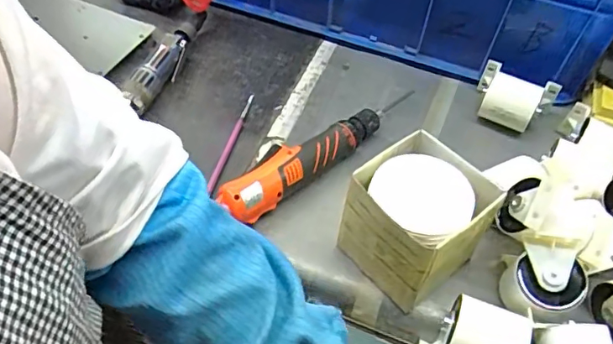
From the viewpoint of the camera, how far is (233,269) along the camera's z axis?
32.9cm

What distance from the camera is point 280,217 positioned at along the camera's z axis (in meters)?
0.56

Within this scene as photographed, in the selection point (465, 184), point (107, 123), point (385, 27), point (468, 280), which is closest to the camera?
point (107, 123)

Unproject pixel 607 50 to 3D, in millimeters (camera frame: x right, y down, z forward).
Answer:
(370, -149, 631)

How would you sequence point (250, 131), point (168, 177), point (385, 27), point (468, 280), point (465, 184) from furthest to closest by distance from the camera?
1. point (385, 27)
2. point (250, 131)
3. point (468, 280)
4. point (465, 184)
5. point (168, 177)

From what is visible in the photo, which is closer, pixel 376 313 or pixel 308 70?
pixel 376 313

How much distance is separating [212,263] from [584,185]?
1.351 ft

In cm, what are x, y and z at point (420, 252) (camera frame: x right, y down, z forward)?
(9.5, 6.7, 42.9)

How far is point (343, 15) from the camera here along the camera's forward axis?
0.71 metres

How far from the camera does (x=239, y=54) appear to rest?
71.0 centimetres

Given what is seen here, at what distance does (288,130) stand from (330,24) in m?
0.19

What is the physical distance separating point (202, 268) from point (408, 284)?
0.707 feet

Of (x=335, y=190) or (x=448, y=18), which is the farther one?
(x=448, y=18)

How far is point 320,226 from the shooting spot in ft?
1.81

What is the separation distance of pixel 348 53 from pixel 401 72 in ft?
0.26

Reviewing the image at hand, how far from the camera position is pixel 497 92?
0.64 meters

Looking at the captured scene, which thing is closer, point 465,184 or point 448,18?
point 465,184

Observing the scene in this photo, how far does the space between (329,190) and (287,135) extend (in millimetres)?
105

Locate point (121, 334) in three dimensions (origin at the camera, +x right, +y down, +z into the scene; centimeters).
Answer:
(-14.2, 12.5, 39.5)

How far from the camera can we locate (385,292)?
1.677ft

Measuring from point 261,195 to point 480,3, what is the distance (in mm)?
372

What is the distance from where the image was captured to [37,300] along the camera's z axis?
19.3 cm

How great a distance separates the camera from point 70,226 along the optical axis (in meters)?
0.22
